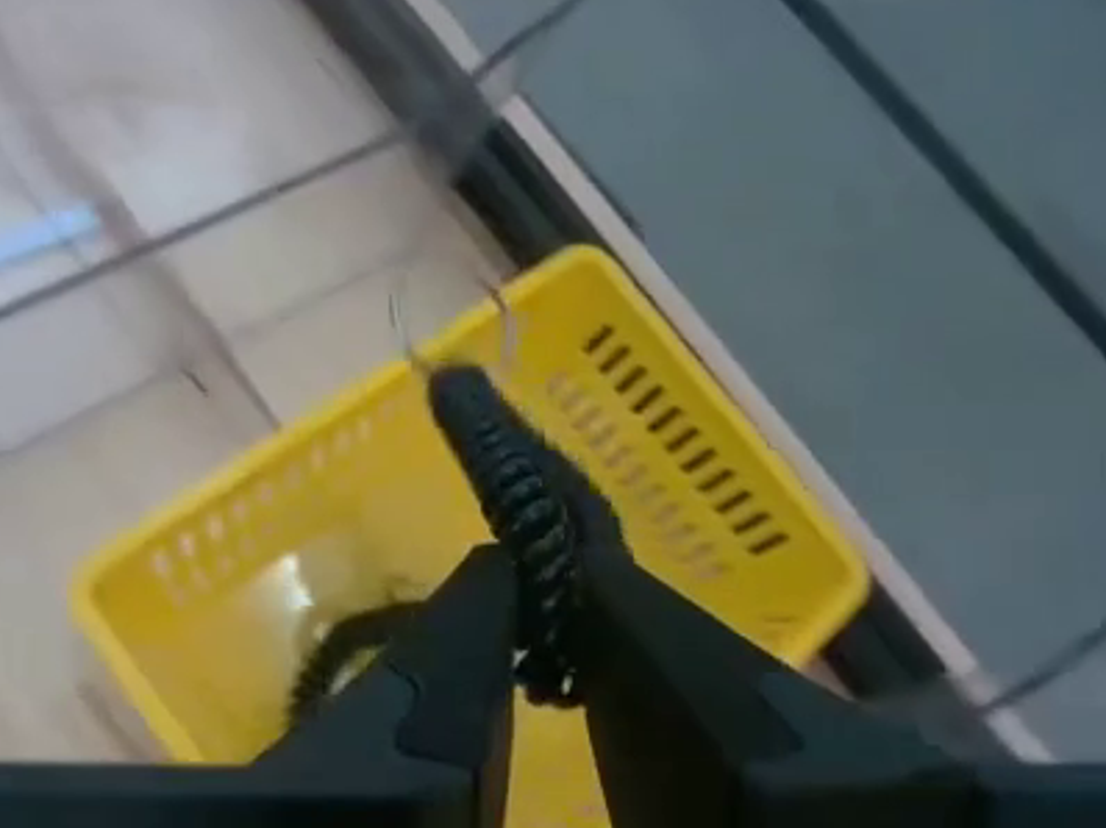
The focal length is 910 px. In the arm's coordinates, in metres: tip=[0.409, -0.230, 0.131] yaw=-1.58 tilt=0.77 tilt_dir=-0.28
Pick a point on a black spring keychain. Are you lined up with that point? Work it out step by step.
Black spring keychain: at (521, 518)
Going straight down, the gripper lands at: (366, 687)
Offset right in the image: about -0.004 m
Offset up in the image: about 0.007 m
Image right, in the arm's axes = (cos(yaw), sin(yaw)) = (cos(-1.58), sin(-1.58)) = (-0.009, -1.000)
Image up, in the arm's axes = (-sin(yaw), cos(yaw)) = (1.000, -0.009)
Move = offset right * image right + offset up * image up = -0.004 * (-0.009, -1.000) + 0.007 * (1.000, -0.009) = (0.007, 0.004) m
New position = tip + move = (0.409, -0.230) + (0.007, 0.004) = (0.416, -0.226) m
Distance to move = sqrt(0.007^2 + 0.004^2) = 0.008 m
Lined up (within 0.02 m)? 0.008 < 0.02, so yes
